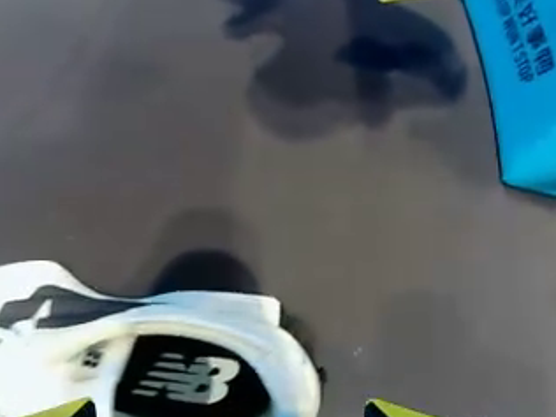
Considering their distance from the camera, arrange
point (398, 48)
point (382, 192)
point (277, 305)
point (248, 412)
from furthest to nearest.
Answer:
1. point (398, 48)
2. point (382, 192)
3. point (277, 305)
4. point (248, 412)

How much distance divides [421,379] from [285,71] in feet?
0.85

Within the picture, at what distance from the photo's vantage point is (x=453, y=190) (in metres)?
0.28

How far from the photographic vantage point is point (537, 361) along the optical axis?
0.916 feet

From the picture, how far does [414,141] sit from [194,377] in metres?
0.24

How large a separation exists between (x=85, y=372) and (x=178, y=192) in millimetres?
142

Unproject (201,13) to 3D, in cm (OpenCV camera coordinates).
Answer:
(-5.7, -16.3, 27.1)

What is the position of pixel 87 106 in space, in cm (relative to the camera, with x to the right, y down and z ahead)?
(-13.8, -8.1, 24.3)

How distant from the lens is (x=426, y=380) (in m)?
0.26

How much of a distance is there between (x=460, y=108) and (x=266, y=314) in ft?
0.81

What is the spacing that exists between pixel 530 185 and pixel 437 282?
133 millimetres

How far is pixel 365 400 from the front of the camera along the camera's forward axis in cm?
24.4

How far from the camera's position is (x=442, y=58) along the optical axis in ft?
1.00

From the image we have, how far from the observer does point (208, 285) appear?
0.781ft

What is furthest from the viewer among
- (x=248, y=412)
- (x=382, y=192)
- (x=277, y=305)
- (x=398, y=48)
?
(x=398, y=48)

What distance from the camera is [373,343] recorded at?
25.1cm

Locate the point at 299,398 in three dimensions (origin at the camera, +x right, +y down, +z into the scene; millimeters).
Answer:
(10, 73, 130)

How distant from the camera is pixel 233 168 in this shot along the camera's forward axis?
0.832 ft

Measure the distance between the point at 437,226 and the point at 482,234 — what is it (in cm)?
5.1

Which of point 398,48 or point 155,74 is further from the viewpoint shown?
point 398,48

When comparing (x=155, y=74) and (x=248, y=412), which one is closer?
(x=248, y=412)

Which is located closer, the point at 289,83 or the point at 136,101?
the point at 136,101

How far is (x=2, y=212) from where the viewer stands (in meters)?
0.22
